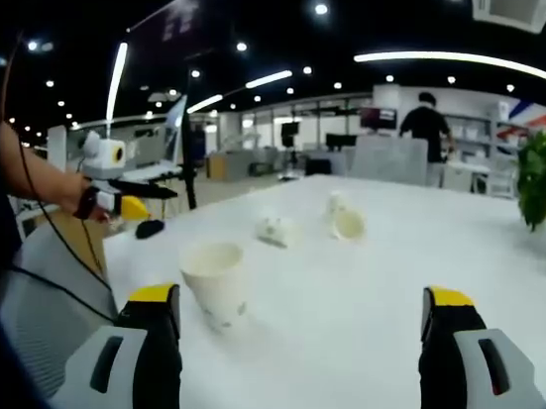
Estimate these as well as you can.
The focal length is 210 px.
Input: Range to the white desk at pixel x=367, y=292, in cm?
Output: 27.0
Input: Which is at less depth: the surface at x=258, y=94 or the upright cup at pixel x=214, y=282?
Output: upright cup at pixel x=214, y=282
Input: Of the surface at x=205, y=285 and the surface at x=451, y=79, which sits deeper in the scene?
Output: surface at x=451, y=79
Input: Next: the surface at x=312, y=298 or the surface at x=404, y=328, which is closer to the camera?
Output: surface at x=404, y=328
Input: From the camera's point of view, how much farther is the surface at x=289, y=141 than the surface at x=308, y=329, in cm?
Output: 477.0
